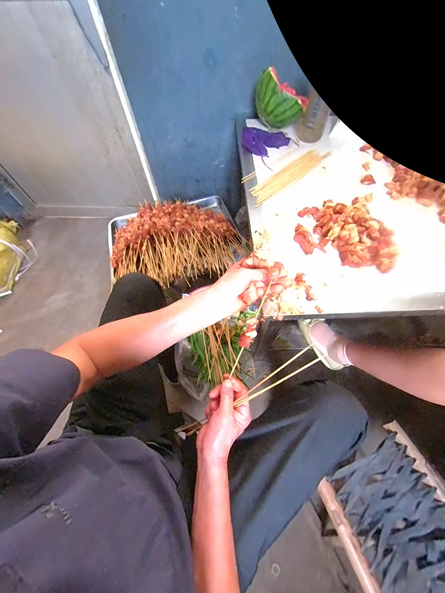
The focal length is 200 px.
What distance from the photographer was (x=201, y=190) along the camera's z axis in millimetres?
1076

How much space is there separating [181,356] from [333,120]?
938 mm

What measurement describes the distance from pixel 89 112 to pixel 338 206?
1180mm

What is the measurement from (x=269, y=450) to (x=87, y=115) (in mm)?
1455

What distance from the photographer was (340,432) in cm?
30.4

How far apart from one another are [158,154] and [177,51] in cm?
35.0

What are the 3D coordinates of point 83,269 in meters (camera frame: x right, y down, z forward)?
(-0.713, -0.140, 1.049)

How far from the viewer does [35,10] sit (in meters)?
0.669

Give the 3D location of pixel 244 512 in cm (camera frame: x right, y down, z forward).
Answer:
(3.2, 31.3, 29.5)

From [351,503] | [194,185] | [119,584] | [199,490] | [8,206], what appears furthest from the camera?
[8,206]

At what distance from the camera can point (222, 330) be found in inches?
22.91

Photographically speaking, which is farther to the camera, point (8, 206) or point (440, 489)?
point (8, 206)

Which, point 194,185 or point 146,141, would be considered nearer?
point 146,141

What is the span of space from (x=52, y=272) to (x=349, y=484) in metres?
1.363

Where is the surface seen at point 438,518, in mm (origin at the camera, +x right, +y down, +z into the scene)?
(419, 430, 394)

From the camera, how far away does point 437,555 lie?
37.5 cm

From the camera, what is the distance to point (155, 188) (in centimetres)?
113.0

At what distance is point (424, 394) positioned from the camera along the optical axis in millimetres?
417

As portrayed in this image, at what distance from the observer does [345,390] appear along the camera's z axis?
0.322m

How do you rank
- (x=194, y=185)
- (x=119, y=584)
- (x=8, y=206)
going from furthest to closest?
(x=8, y=206) → (x=194, y=185) → (x=119, y=584)

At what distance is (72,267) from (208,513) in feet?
3.843

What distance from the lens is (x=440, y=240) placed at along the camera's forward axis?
1.482ft

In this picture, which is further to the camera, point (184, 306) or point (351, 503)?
point (351, 503)
